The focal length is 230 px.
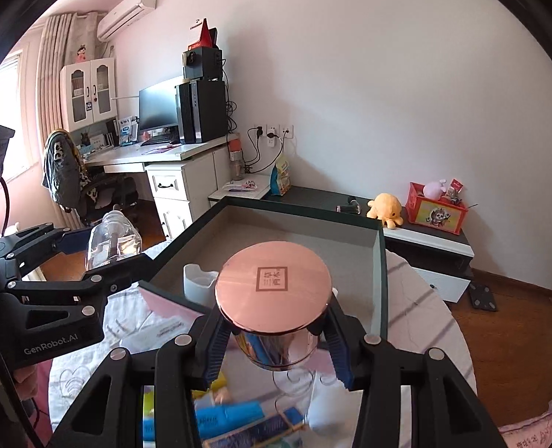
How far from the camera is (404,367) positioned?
0.189 feet

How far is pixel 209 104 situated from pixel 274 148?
1.591 ft

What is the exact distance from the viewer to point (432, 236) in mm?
942

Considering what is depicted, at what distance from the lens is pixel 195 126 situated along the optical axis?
112.6 centimetres

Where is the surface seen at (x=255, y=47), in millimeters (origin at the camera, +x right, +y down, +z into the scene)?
(-121, -1089, 1079)

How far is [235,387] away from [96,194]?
1.797 metres

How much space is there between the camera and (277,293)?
0.277 feet

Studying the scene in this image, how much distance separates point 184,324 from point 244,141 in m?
1.359

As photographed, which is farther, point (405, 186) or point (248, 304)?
point (405, 186)

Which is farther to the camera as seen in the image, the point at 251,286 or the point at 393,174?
the point at 393,174

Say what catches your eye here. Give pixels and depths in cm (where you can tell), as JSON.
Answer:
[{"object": "box", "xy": [378, 268]}, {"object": "white cloth", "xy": [427, 312], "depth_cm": 23.8}, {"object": "white cup", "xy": [198, 283], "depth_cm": 23.6}, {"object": "rose-gold lid", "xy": [274, 287], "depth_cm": 8.6}]

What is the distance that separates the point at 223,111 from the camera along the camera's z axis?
1261 millimetres

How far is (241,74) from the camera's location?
1.197 m

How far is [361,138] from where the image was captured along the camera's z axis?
3.784ft

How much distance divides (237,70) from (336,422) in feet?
5.170

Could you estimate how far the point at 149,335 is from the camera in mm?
171

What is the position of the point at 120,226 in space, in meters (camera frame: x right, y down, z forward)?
(-0.125, -0.001, 0.152)

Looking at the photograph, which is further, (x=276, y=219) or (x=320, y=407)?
(x=276, y=219)
